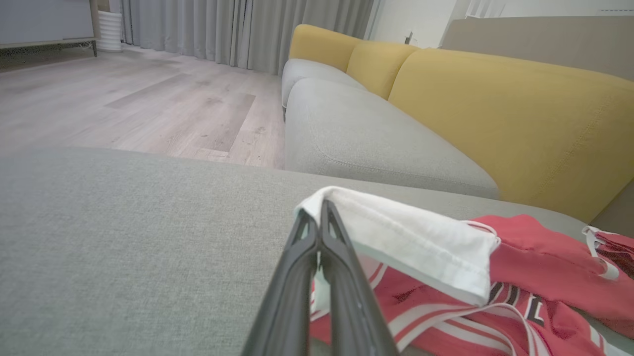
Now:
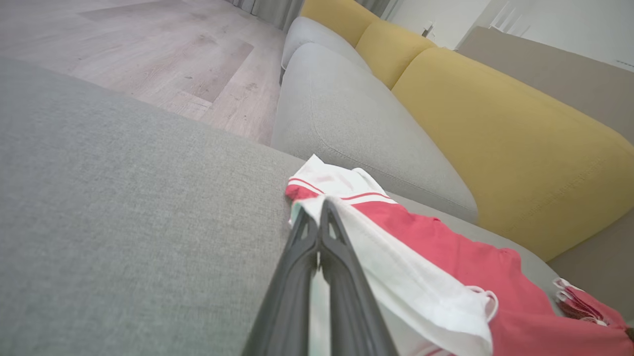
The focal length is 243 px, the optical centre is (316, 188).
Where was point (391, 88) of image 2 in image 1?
[387, 98]
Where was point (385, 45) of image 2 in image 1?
[372, 61]
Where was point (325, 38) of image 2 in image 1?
[316, 71]
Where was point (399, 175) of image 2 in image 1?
[406, 170]
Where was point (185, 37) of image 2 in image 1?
[195, 103]
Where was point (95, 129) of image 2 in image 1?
[141, 179]
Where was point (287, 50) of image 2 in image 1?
[284, 91]
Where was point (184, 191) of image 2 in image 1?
[213, 208]
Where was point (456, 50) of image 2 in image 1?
[440, 47]
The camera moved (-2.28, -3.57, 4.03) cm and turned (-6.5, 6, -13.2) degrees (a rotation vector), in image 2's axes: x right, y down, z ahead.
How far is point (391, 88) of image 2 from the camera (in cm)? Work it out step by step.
Same point in image 1: (387, 98)
Lens distortion: small
Without the rotation = (387, 98) rotated by (6.5, -6, 13.2) degrees = (385, 85)
Disparity in x = 385 - 391 = -6 px, too small to triangulate
Depth ≈ 152.2 cm
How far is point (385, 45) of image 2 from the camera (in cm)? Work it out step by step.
Same point in image 1: (372, 61)
Lens distortion: small
Without the rotation = (372, 61) rotated by (6.5, -6, 13.2) degrees = (380, 42)
Disparity in x = 380 - 385 = -5 px, too small to triangulate
Depth ≈ 175.4 cm
